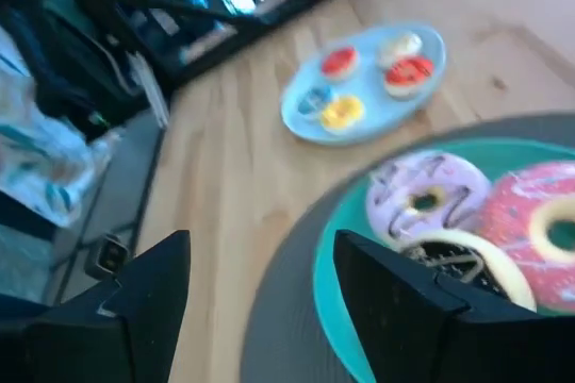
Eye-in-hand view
Prompt: In the wrist camera image, what side-to-side and up-down translation aligns the tool tip with the light-blue round plate at x=389, y=111? Use mm. Digits only. Count right and down as positive.
Response: (145, -7)

Prompt: Tell me whether the pink-iced donut at x=428, y=187 sits left of the fingers. Write 1 for yes and 0 for no.
Response: 0

Prompt: Is the green plate at x=499, y=154 on the gripper's right or left side?
Response: right

Prompt: distance from camera to the light-blue round plate at x=389, y=111? Use mm. Digits only.
Response: 357

